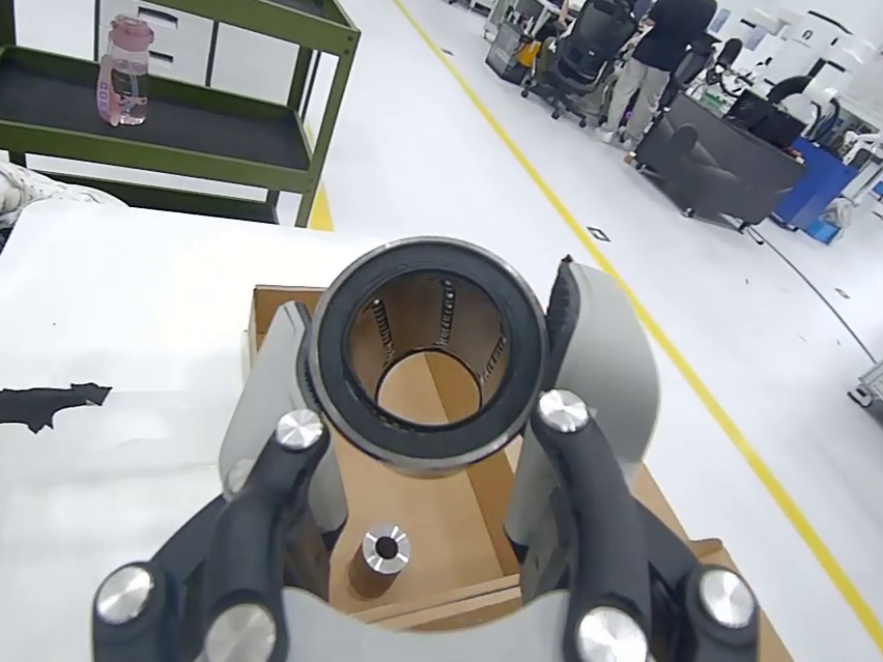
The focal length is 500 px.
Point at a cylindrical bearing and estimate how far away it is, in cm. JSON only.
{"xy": [379, 560], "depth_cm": 36.5}
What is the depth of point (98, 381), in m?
0.441
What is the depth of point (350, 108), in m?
2.487
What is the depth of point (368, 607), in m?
0.382
